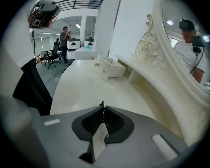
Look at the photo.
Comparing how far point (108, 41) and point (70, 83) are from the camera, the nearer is point (70, 83).
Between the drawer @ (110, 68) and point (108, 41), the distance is 0.880 m.
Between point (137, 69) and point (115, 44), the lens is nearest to point (137, 69).
